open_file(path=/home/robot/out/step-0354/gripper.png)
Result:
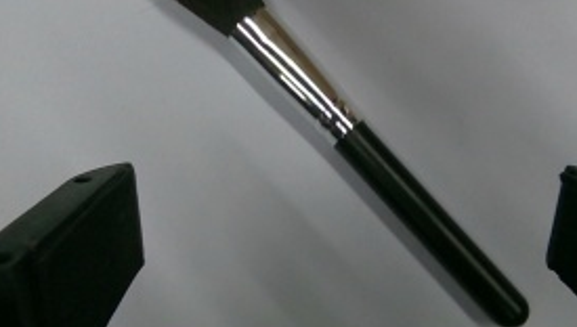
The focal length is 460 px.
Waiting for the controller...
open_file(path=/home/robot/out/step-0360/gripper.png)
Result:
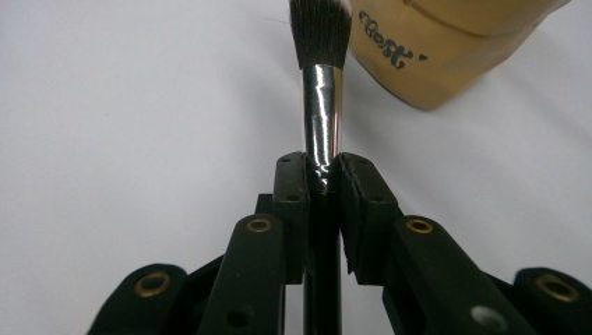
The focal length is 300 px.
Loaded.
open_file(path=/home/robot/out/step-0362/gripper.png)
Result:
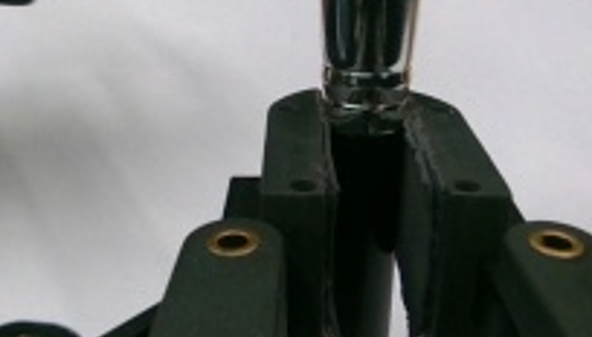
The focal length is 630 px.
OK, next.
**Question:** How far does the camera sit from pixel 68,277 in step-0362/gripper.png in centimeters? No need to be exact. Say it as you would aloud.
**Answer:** Twenty-four centimetres

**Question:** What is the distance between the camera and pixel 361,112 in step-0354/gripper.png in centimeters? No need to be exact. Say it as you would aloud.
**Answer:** Fourteen centimetres

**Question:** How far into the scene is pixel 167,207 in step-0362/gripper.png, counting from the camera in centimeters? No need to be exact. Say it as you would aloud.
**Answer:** Twenty-seven centimetres

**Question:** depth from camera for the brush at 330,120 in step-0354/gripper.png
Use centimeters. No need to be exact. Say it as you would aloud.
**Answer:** Fourteen centimetres

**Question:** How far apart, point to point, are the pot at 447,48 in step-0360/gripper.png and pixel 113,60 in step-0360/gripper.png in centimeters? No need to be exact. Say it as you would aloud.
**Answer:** Seventeen centimetres

